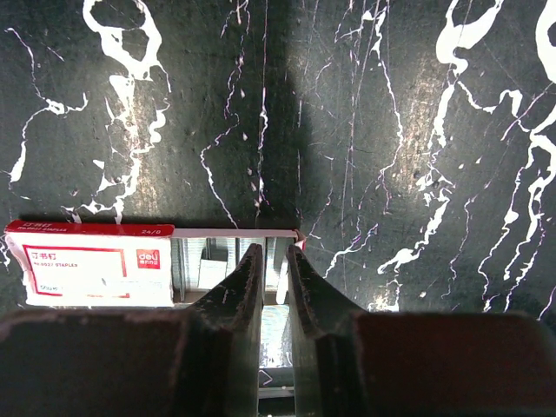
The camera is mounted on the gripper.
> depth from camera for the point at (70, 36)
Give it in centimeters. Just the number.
12
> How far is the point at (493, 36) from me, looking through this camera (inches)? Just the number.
5
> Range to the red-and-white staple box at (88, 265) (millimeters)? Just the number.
149
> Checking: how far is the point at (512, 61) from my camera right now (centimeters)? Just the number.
14
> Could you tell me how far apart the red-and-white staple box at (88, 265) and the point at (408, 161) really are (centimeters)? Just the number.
15
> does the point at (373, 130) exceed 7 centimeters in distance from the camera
Yes
